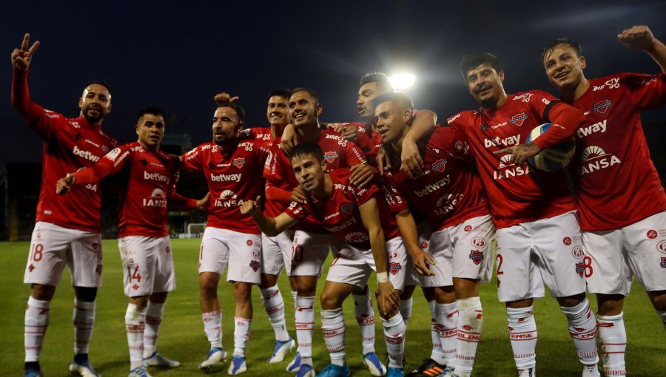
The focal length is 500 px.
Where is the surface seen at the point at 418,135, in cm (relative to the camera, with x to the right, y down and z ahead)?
(67, -42, 392)

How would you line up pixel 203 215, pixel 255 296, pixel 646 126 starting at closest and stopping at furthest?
pixel 255 296 < pixel 646 126 < pixel 203 215

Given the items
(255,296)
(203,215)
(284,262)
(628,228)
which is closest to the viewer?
(628,228)

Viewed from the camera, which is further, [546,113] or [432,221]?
[432,221]

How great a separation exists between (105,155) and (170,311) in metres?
3.93

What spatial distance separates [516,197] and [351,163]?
1582 mm

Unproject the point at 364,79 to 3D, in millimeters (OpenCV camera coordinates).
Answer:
(318, -1102, 5012)

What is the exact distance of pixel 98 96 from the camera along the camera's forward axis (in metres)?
5.05

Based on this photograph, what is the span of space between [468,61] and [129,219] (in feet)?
11.4

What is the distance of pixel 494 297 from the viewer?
841 cm

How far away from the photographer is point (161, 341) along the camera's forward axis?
19.4 ft

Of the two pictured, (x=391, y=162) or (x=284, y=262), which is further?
(x=284, y=262)

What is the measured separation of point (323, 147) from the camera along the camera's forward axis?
4738 mm

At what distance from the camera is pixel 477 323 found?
3.69 m

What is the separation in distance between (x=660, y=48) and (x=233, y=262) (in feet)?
13.2

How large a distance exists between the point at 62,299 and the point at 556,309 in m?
8.75

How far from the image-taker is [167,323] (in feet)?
23.1

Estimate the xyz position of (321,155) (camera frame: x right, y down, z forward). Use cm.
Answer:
(-10, -28, 421)

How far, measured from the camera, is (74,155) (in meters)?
4.87

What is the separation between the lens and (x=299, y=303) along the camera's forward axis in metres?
4.39

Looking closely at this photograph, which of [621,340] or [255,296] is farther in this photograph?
[255,296]

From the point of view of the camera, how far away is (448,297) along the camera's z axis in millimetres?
4117

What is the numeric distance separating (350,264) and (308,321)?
2.11ft
